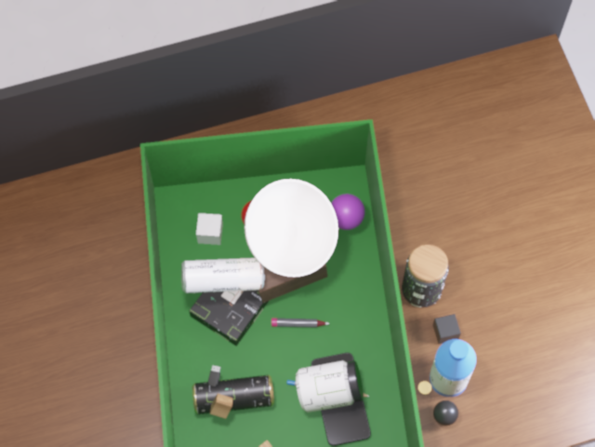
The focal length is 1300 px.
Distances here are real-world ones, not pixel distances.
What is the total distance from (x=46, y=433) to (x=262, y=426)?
1.195 feet

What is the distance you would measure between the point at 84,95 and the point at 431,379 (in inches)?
29.80

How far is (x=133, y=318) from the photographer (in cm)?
226.9

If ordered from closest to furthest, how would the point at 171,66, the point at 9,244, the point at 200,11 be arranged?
the point at 171,66 < the point at 9,244 < the point at 200,11

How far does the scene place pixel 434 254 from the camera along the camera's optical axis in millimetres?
2172

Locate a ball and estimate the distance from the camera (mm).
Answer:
(348, 211), 2242 mm

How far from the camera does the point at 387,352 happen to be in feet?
7.355

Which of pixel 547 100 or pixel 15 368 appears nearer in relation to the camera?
pixel 15 368

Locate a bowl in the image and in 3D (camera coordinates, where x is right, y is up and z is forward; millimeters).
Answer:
(291,227), at (-10, -7, 2204)

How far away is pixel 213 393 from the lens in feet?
7.083

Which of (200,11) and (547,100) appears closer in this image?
(547,100)

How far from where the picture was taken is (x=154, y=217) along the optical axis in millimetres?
2294

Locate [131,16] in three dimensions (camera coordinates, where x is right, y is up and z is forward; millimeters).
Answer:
(-421, 525, 3289)

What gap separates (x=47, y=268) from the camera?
230.7 cm

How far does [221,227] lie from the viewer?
2.320m

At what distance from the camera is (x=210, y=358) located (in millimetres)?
2238

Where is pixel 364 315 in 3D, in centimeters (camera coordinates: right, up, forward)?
(11.8, -16.0, 226.9)

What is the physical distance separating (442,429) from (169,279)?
1.778ft

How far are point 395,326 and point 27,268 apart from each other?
2.183ft
